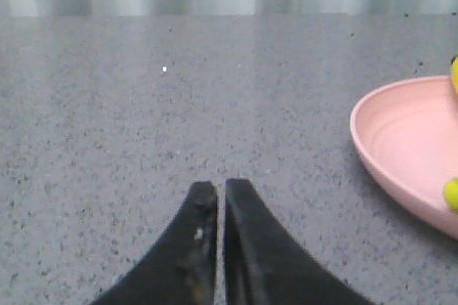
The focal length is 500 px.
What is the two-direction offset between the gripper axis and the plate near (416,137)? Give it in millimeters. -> You'd move 142mm to the right and 79mm down.
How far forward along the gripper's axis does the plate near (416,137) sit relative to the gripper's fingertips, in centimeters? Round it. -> Approximately 22cm.
